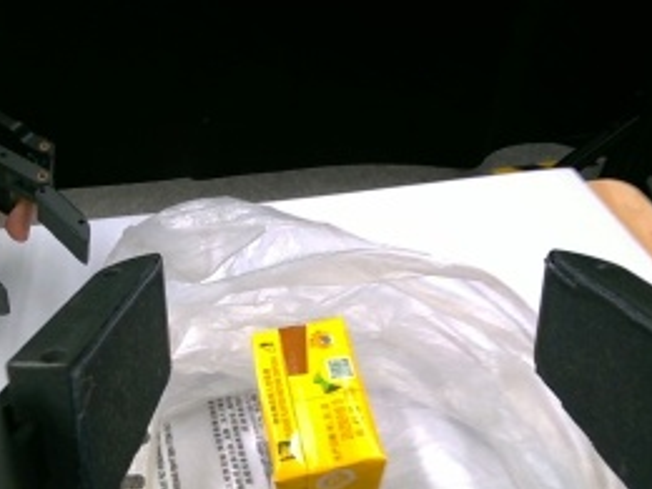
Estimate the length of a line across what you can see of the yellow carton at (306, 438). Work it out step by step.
Real span ~ 3.8 cm
Edge pixels: (269, 444), (376, 428)
Span in pixels = sqrt((376 - 269)**2 + (444 - 428)**2) = 108 px
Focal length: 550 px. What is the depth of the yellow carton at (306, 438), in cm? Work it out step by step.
Distance = focal length * real span / span in pixels = 550 * 3.8 / 108 = 19.4 cm
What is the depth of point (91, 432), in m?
0.066
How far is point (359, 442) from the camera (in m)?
0.190
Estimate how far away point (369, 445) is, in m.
0.189
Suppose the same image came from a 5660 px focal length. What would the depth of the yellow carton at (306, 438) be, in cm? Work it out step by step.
Distance = focal length * real span / span in pixels = 5660 * 3.8 / 108 = 199.1 cm
